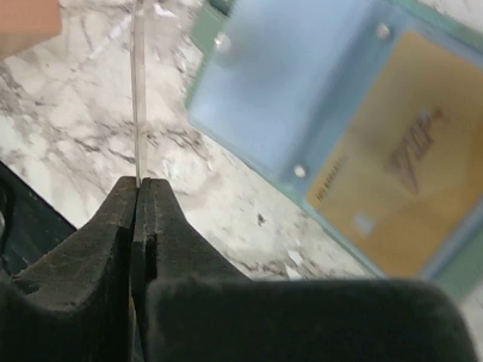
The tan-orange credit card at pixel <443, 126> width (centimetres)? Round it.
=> Approximately 5 centimetres.
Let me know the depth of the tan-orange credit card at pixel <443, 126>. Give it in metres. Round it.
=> Approximately 0.19 metres.
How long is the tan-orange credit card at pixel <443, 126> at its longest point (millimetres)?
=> Approximately 86 millimetres.
